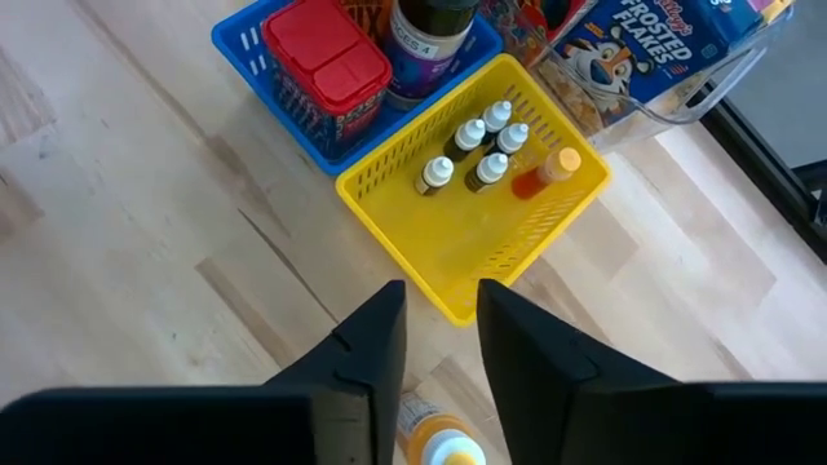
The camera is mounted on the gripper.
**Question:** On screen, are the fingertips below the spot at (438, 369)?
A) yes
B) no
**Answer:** B

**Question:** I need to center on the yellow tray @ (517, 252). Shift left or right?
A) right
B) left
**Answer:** A

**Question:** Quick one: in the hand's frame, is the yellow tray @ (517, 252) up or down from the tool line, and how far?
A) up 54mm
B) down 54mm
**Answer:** B

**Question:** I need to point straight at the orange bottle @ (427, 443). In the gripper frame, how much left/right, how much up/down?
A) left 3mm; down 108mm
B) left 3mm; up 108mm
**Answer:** A

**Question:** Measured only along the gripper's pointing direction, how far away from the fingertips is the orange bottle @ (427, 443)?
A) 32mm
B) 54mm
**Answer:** B

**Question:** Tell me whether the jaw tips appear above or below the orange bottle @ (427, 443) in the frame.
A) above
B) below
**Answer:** A

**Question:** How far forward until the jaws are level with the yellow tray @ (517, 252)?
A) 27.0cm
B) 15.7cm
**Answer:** B

